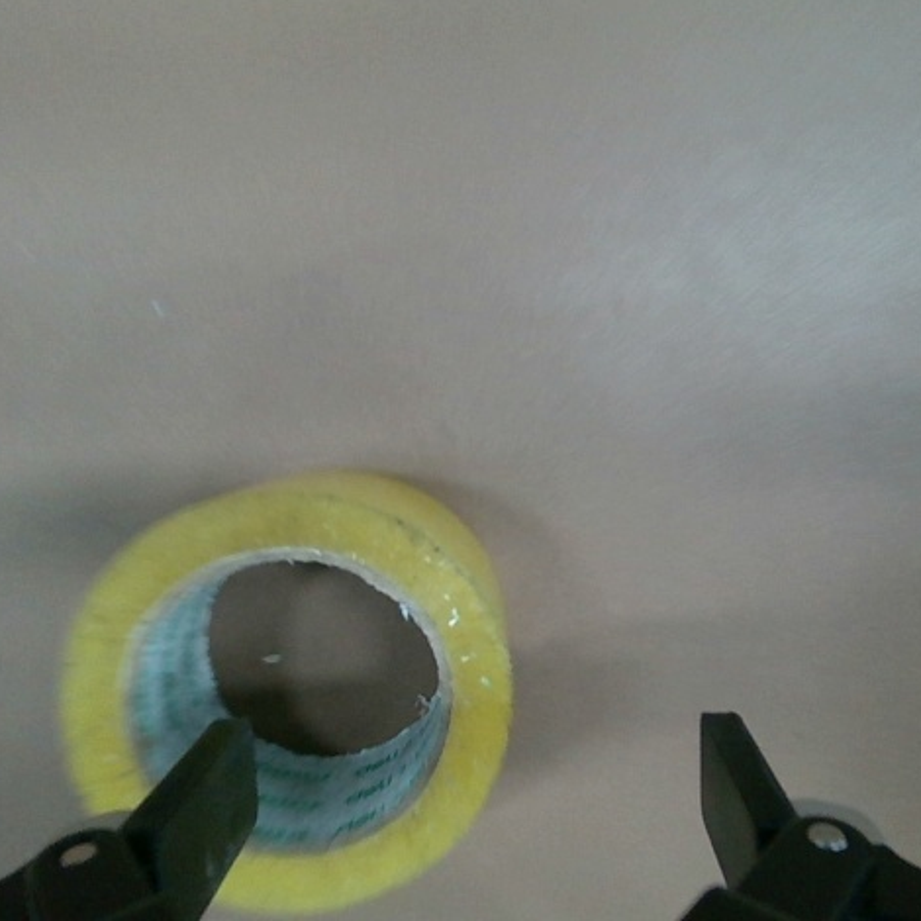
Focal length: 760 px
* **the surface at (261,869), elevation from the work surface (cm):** 4
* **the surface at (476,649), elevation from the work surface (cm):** 5
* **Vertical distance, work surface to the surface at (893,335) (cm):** 0
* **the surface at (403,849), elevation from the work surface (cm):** 5
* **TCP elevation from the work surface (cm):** 7
